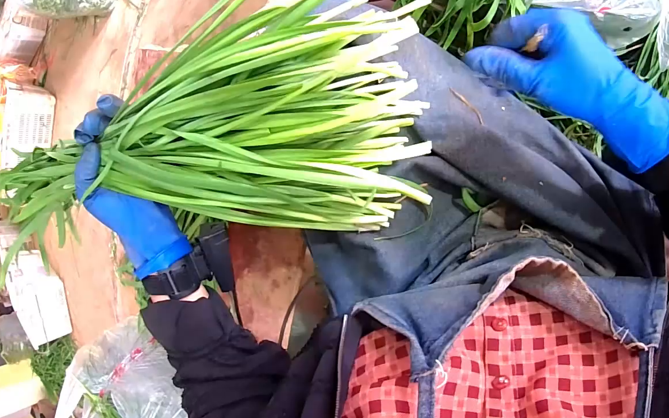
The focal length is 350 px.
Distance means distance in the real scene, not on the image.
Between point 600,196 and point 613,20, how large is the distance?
294 millimetres

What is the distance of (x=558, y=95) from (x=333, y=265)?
265 millimetres

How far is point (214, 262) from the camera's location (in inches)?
13.43

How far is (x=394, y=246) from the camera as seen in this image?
1.063 feet

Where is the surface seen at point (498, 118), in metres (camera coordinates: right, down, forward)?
(0.173, -0.094, 0.336)

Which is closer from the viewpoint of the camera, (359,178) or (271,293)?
(359,178)

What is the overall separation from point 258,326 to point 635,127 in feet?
1.700

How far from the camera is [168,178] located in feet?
0.791

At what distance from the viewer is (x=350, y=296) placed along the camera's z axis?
36.3 cm

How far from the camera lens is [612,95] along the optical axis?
0.161m

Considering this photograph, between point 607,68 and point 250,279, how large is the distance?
1.613 ft

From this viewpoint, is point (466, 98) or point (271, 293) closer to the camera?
point (466, 98)

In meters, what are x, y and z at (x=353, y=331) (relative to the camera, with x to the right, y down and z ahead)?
(0.013, 0.094, 0.259)

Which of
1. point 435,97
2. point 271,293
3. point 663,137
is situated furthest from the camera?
point 271,293

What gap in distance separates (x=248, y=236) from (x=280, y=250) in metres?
0.055

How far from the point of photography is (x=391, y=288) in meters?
0.324

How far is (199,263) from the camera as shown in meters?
0.332

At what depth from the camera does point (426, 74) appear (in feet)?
1.043

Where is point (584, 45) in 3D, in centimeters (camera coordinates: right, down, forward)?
(15.2, -9.7, 15.9)

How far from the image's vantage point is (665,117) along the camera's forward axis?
0.479ft

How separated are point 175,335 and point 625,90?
406 mm

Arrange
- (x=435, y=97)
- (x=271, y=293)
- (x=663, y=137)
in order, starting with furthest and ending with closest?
(x=271, y=293), (x=435, y=97), (x=663, y=137)
